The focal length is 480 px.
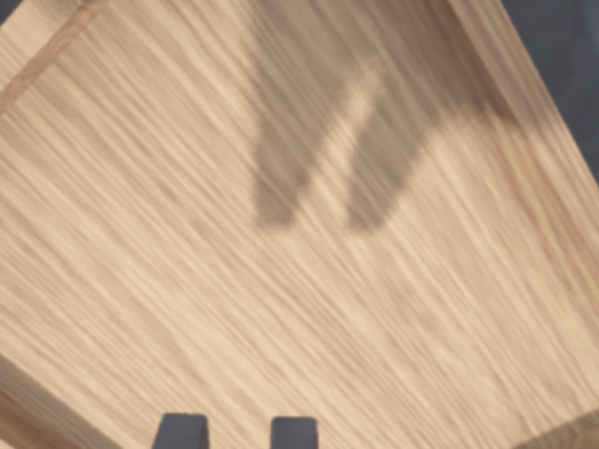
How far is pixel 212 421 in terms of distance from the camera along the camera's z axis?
0.488 ft

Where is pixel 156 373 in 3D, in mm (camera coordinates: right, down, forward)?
(-44, 45, 141)

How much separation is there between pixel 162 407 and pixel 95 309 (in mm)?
40

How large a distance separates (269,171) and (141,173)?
0.104ft

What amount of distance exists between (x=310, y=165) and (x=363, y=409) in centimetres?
8.0

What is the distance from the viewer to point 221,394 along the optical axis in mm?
144

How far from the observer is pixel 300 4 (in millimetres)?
104

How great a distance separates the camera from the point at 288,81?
109 millimetres

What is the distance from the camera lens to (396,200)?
0.12 meters

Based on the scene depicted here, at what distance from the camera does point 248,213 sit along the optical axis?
121 mm

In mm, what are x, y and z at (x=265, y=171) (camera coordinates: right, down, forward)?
(-8, -13, 117)

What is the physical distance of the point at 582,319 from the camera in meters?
0.13

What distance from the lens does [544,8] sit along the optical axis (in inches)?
4.23
